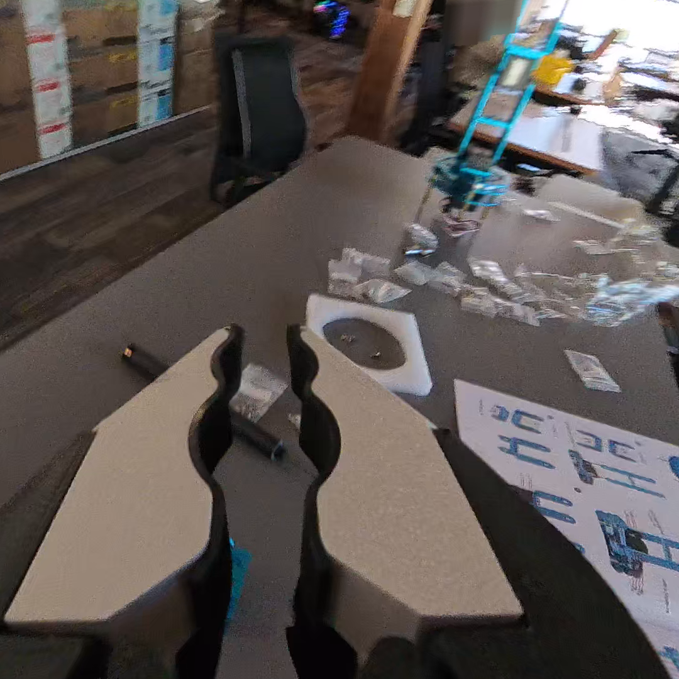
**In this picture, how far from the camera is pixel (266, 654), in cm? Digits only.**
26.6

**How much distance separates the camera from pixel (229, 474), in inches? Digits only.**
13.9

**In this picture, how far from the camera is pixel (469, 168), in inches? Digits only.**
31.6

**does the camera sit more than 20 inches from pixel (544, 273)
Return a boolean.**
True

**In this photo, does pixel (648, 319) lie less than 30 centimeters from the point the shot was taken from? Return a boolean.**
False

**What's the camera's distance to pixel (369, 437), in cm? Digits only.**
9.4

